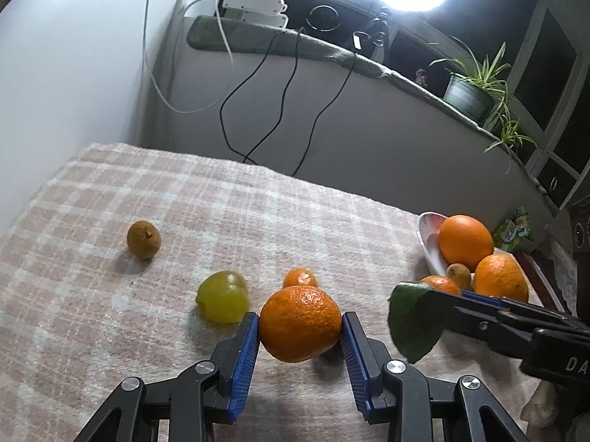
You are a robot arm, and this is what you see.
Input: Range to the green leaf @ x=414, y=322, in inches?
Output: approximately 5.0 inches
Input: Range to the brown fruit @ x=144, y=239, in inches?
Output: approximately 5.9 inches
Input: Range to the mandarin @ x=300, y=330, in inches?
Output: approximately 4.1 inches
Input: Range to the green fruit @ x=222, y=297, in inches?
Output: approximately 5.5 inches
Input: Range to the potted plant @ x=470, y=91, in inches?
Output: approximately 19.4 inches
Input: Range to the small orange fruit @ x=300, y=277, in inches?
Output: approximately 6.8 inches
